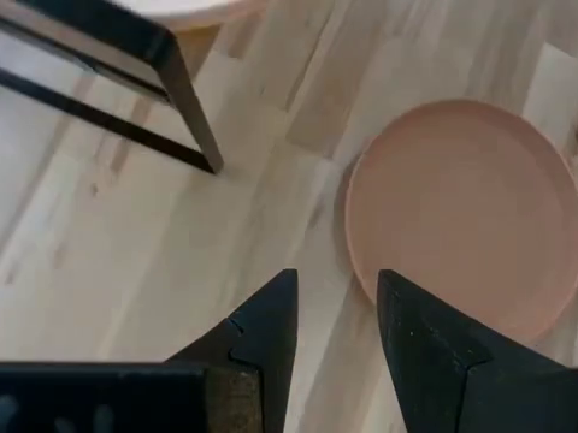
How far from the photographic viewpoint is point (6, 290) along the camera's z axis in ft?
0.843

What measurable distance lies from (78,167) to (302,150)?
6.11 inches

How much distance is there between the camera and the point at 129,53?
0.102m

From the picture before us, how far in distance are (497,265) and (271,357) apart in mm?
283

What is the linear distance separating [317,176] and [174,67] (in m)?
0.182

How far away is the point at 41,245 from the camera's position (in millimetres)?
263

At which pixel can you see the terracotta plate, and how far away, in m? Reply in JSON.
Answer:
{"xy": [467, 223], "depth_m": 0.295}

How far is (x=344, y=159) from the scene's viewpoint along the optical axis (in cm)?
29.2

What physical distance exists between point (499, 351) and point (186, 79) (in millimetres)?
119

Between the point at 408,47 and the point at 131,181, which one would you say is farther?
the point at 408,47

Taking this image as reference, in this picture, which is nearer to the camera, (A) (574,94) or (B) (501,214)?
(B) (501,214)

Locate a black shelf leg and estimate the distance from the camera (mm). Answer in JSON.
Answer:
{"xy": [180, 102], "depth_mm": 139}

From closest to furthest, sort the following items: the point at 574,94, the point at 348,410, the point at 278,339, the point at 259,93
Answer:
1. the point at 278,339
2. the point at 348,410
3. the point at 259,93
4. the point at 574,94

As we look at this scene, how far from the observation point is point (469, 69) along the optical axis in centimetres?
31.3

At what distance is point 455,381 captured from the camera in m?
0.061

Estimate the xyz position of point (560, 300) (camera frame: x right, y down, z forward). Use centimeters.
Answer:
(21.4, 6.6, 29.4)

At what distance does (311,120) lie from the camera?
293 millimetres

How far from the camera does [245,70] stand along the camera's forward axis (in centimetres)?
29.3

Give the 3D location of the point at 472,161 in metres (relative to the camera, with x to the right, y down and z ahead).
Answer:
(0.146, -0.043, 0.302)
